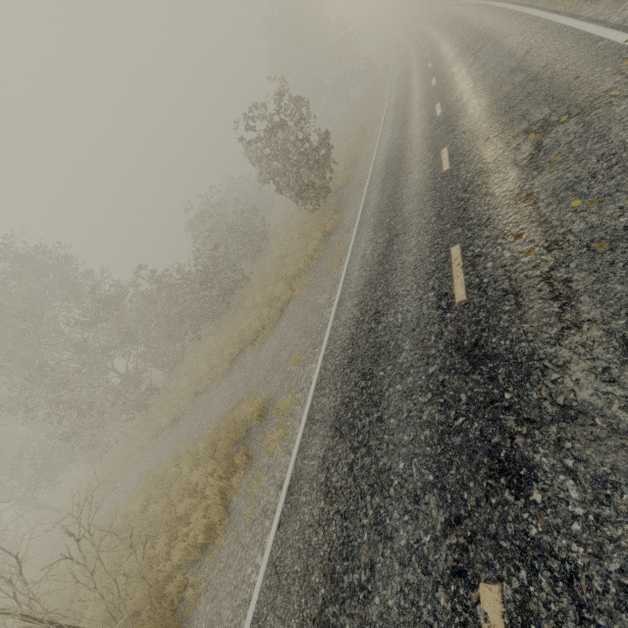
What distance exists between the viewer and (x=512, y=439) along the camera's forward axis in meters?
3.20

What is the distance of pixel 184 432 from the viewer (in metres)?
13.7

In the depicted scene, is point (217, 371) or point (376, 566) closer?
point (376, 566)

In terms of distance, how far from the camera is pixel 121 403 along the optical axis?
56.3ft

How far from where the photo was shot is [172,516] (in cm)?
810

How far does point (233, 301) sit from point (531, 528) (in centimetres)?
2125

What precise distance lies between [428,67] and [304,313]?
1818cm

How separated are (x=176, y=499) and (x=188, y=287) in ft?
47.9

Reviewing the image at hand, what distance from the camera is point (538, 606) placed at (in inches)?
93.5

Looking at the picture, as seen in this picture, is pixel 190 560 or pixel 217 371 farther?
pixel 217 371

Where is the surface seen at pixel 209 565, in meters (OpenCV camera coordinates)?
(-2.08, 5.01, 6.25)

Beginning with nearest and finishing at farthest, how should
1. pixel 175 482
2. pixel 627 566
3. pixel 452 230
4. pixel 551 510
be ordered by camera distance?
pixel 627 566
pixel 551 510
pixel 452 230
pixel 175 482

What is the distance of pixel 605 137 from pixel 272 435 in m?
8.23

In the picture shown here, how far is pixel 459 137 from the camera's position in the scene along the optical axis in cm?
884

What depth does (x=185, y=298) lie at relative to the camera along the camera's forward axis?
19719mm

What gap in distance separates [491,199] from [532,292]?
2.73 meters

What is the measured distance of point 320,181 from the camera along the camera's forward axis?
599 inches

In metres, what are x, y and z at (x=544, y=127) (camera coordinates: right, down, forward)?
(4.48, -3.64, 6.12)

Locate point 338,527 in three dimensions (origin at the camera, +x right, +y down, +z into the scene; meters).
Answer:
(0.32, 2.86, 4.21)

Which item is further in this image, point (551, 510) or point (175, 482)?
point (175, 482)

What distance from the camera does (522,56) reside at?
29.8 feet

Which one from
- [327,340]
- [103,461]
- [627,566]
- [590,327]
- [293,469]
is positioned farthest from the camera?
[103,461]

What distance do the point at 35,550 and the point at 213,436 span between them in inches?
863
